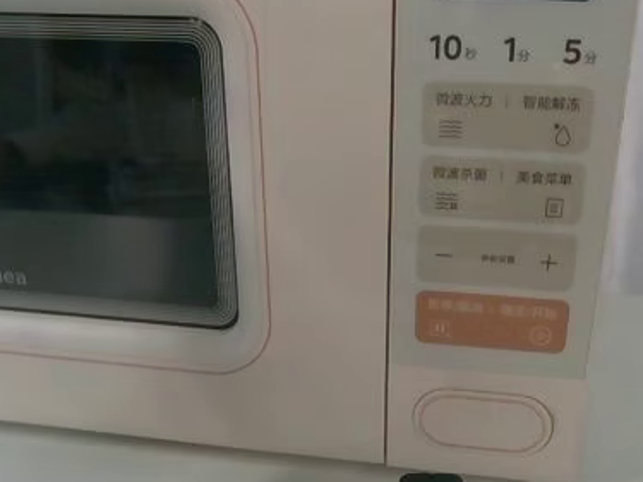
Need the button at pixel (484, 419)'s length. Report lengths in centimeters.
5.7
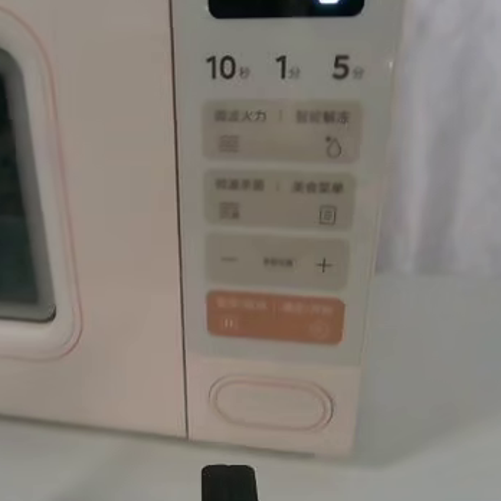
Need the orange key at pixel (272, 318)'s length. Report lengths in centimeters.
5.9
